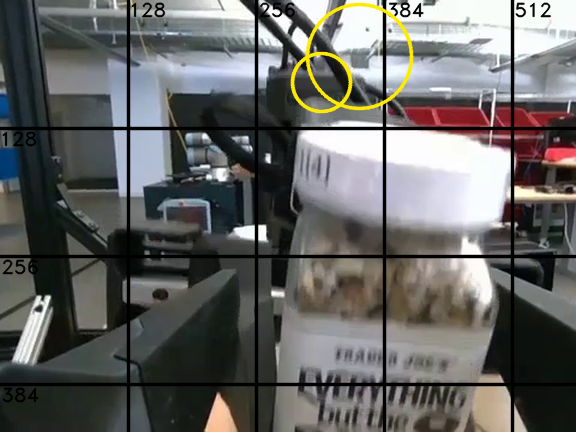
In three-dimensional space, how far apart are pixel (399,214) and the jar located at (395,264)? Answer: 1.0 cm
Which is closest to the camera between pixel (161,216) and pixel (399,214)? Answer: pixel (399,214)
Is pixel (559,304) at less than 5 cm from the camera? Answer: no
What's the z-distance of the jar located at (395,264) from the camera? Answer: 6.9 cm
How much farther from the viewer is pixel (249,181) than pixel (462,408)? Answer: 277.6 cm
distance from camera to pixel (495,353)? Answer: 9.1 cm
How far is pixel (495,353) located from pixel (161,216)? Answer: 271.3 cm
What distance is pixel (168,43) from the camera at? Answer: 501.2 cm
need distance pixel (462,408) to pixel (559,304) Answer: 2.9 cm
